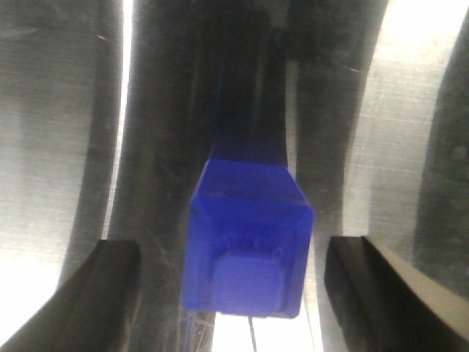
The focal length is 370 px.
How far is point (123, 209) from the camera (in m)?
0.20
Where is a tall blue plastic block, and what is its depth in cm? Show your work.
Location: (251, 220)
Endpoints: (189, 232), (308, 245)
Size in the image = √((308 − 189)² + (245 − 232)²) = 120 px
True size ≈ 4.2 cm
Depth = focal length × true size ÷ size in the image = 370 × 4.2 ÷ 120 = 12.9 cm
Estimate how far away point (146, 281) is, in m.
0.21
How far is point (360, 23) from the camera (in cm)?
18.1
